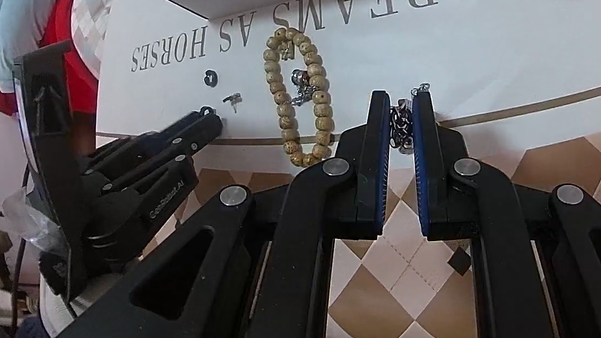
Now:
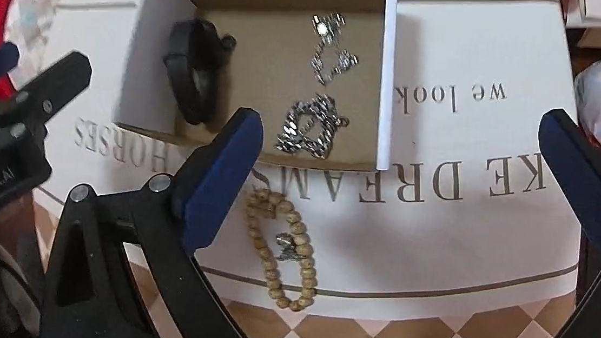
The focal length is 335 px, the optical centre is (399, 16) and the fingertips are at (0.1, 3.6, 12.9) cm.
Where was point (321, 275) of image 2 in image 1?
[338, 113]
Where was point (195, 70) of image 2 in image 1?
out of view
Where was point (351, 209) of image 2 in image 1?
[364, 27]
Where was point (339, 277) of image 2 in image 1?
[358, 111]
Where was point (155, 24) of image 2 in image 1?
out of view
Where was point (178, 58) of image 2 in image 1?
out of view
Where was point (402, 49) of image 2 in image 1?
out of view
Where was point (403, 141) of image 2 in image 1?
out of view
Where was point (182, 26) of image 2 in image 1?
out of view
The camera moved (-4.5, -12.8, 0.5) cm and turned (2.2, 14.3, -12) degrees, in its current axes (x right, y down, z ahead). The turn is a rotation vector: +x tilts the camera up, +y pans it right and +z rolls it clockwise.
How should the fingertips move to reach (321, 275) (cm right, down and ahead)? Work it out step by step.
In image 1: (338, 113)
Lens distortion: too large to triangulate
Depth by eye ≈ 17.8 cm
Right of the camera ≈ -5.5 cm
Down from the camera ≈ 18.2 cm
Offset = (right, down, depth) - fingertips = (-5.5, 18.2, 17.8) - (0.1, 3.6, 12.9) = (-5.6, 14.6, 4.9) cm
Between the fingers? no
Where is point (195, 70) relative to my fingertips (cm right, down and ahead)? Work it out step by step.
In image 1: out of view, so can't triangulate
Depth by eye ≈ 19.5 cm
Right of the camera ≈ -14.0 cm
Down from the camera ≈ 3.7 cm
Offset = (right, down, depth) - fingertips = (-14.0, 3.7, 19.5) - (0.1, 3.6, 12.9) = (-14.1, 0.1, 6.6) cm
Between the fingers? no
